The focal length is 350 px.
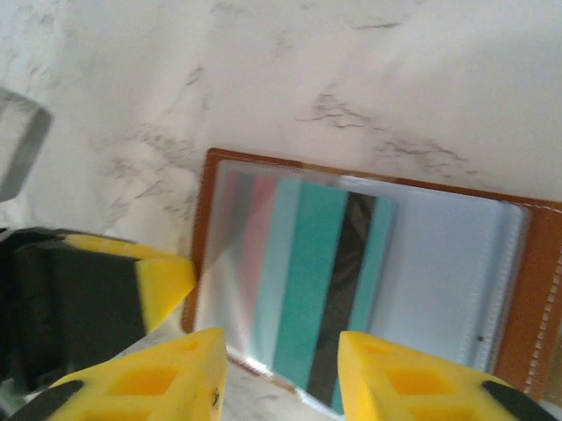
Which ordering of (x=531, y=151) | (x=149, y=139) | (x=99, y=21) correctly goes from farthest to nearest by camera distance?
(x=99, y=21) > (x=149, y=139) > (x=531, y=151)

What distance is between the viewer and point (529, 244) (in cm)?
11.5

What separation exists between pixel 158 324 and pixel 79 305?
0.035m

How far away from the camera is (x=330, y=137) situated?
0.504 ft

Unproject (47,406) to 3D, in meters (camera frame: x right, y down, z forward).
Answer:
(-0.038, 0.032, 0.056)

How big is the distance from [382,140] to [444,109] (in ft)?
0.083

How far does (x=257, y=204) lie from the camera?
0.163m

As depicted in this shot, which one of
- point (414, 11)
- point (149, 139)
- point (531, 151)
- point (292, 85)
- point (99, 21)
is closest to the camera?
point (531, 151)

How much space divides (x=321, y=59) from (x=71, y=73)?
21.5 cm

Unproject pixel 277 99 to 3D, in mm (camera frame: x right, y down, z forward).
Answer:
(-2, -54, 168)

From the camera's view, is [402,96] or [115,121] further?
[115,121]

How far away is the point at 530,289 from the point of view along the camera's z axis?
0.114 m

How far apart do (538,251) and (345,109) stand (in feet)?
0.291

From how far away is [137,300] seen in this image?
155mm

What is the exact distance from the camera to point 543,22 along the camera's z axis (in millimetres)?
115

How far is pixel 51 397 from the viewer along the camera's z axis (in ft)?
0.191

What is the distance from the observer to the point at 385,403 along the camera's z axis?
0.057m

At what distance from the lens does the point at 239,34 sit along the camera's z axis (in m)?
0.182

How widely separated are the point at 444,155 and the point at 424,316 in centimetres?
6.1

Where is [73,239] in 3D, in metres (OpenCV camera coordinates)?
(-0.100, 0.014, 0.166)

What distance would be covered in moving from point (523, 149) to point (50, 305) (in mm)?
189

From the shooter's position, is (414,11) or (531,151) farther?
(414,11)

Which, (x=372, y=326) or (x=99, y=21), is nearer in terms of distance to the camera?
(x=372, y=326)
